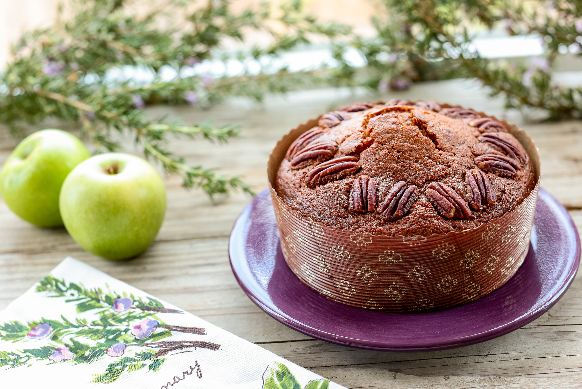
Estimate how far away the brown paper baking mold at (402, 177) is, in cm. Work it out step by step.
Edges: (270, 193), (538, 193)
True size ≈ 15.3 cm
Size in the image = 538 - 270 = 268 px
Focal length ≈ 1310 px
Distance from the camera = focal length · true size / size in the image = 1310 · 15.3 / 268 = 74.8 cm
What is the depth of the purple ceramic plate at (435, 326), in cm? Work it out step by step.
Edges: (230, 264), (579, 262)
True size ≈ 20.1 cm
Size in the image = √((579 - 230)² + (264 - 262)²) = 349 px
Distance from the camera = focal length · true size / size in the image = 1310 · 20.1 / 349 = 75.4 cm
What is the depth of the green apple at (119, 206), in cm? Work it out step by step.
Edges: (59, 206), (166, 206)
True size ≈ 6.8 cm
Size in the image = 166 - 59 = 107 px
Distance from the camera = focal length · true size / size in the image = 1310 · 6.8 / 107 = 83.3 cm
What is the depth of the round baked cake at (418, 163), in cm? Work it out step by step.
Edges: (276, 173), (533, 173)
True size ≈ 15.1 cm
Size in the image = 533 - 276 = 257 px
Distance from the camera = focal length · true size / size in the image = 1310 · 15.1 / 257 = 77.0 cm
